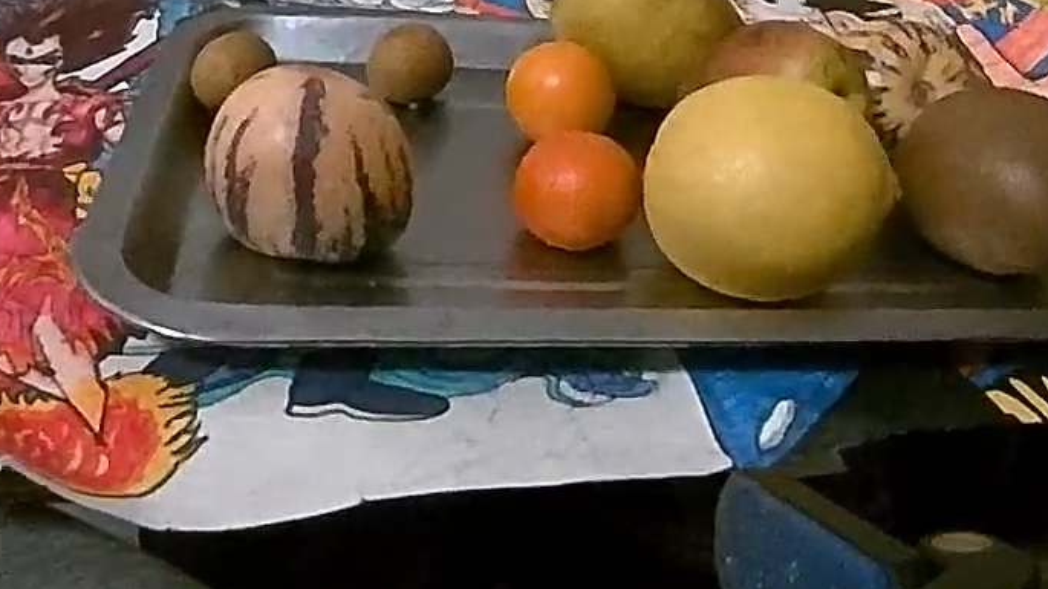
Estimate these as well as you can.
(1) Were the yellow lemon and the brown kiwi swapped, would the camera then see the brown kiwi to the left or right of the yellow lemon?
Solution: Left.
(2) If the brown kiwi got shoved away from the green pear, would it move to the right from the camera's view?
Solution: Yes.
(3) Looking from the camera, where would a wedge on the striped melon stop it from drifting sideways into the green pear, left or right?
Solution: Right.
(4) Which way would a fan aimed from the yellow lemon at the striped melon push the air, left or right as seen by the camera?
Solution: Left.
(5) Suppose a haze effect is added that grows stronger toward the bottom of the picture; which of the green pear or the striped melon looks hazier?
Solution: The striped melon.
